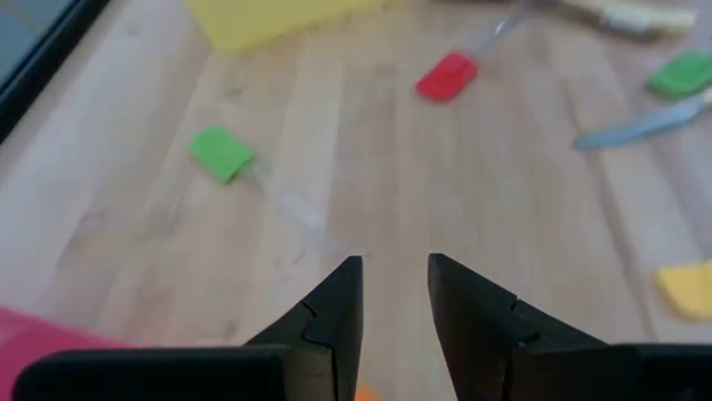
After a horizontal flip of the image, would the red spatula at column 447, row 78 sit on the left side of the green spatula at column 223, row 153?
yes
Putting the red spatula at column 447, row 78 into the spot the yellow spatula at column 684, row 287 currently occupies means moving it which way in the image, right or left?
right
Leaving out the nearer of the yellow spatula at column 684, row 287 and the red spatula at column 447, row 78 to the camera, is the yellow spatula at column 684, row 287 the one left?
no
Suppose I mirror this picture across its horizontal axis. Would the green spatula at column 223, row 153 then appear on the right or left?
left
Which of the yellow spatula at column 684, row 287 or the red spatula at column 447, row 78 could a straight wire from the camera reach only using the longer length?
the red spatula
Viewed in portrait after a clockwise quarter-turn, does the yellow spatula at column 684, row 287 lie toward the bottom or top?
bottom
